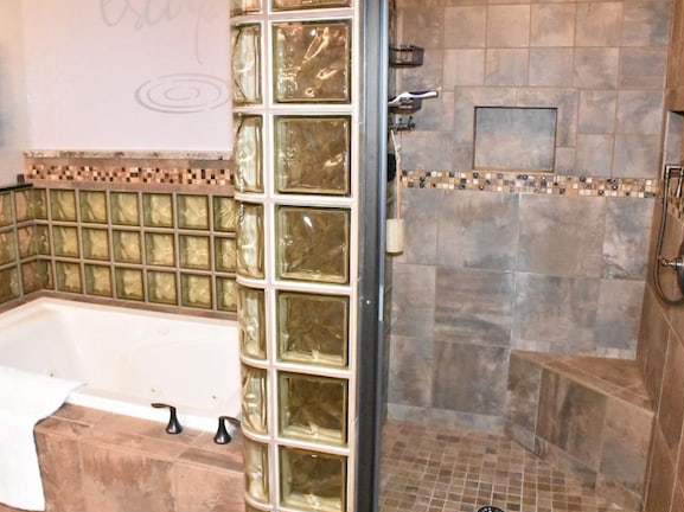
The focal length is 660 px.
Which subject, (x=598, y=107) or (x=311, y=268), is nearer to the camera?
(x=311, y=268)

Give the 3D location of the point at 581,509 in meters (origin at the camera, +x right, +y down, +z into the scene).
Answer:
(0.92, 0.97, 2.56)

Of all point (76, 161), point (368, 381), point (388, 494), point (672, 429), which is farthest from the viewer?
point (76, 161)

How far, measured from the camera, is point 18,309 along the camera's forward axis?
10.2 feet

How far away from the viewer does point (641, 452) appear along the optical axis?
8.19 feet

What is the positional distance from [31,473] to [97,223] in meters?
1.39

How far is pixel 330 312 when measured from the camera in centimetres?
149

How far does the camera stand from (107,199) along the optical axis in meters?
3.18

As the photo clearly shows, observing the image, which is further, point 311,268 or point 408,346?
point 408,346

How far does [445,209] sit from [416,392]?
2.98 ft

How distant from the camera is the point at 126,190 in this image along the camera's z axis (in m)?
3.12

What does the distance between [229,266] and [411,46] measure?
1273 mm

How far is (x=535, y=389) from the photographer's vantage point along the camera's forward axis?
2.95 meters

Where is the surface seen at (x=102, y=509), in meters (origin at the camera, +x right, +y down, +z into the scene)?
(-0.76, 0.81, 2.12)

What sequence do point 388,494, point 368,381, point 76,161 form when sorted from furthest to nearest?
point 76,161 > point 388,494 > point 368,381

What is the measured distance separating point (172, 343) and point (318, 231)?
5.89 ft

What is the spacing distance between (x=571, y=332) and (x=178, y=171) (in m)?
1.92

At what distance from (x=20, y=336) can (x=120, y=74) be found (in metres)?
1.27

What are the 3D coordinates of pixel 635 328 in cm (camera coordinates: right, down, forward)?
(128, 32, 290)

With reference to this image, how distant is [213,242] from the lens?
10.0 ft

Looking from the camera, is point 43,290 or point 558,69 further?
point 43,290

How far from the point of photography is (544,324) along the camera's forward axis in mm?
3016

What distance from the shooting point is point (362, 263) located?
1435mm
